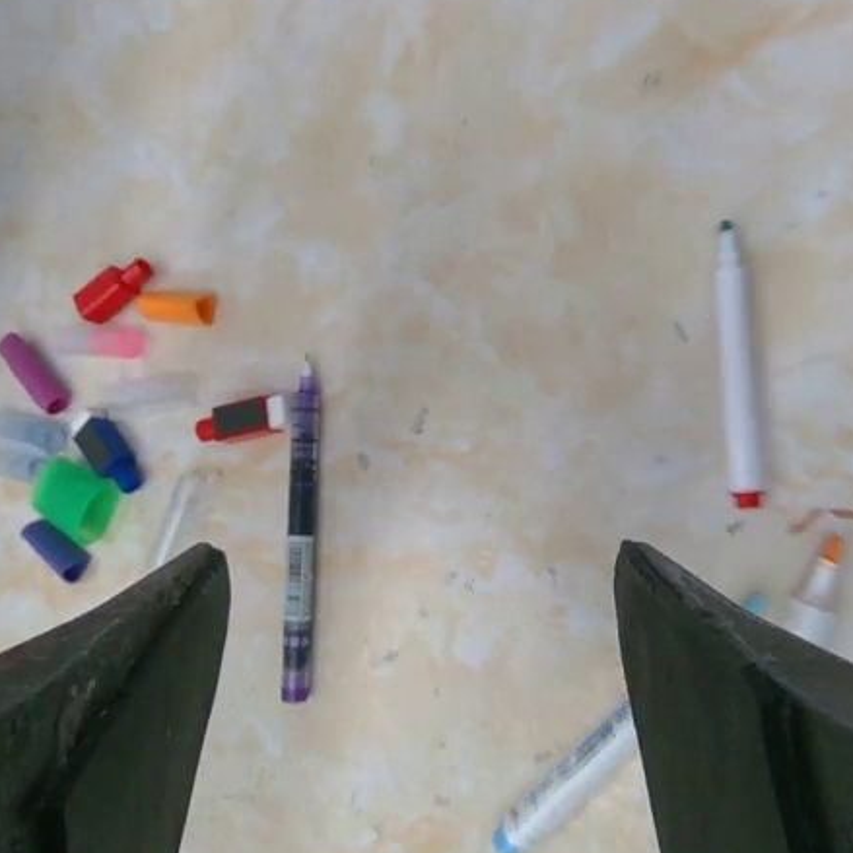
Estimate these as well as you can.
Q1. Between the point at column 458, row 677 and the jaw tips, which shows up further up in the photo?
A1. the jaw tips

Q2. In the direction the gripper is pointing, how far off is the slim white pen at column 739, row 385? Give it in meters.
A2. 0.094

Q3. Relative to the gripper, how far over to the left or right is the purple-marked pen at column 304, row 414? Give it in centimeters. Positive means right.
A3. -4.6

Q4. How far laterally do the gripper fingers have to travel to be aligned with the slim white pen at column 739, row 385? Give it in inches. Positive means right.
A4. 3.6

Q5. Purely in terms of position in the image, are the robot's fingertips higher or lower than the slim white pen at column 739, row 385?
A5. lower

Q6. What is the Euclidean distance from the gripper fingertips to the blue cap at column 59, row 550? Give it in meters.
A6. 0.245

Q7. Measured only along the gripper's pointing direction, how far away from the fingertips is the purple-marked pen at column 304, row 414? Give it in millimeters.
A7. 123

